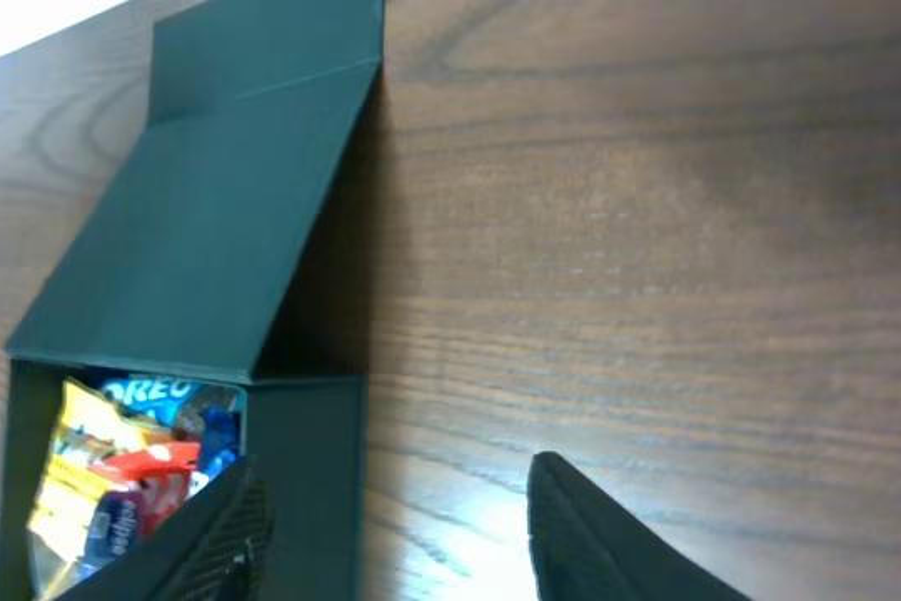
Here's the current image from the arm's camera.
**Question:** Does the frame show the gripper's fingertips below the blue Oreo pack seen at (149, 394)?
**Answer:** yes

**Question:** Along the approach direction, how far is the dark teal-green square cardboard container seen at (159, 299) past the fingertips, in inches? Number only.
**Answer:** 6.4

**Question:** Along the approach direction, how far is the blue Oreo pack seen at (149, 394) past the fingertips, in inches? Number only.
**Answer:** 6.6

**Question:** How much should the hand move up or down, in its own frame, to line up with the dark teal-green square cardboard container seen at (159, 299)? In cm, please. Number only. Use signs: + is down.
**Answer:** 3.7

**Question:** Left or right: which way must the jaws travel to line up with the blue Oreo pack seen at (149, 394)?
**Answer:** left

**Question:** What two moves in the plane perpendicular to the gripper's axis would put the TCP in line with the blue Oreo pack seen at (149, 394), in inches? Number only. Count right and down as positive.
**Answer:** -5.1, 3.8

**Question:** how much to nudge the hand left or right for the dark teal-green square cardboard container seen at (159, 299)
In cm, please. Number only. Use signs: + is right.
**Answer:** -11.2

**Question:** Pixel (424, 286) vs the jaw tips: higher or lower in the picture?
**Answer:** higher

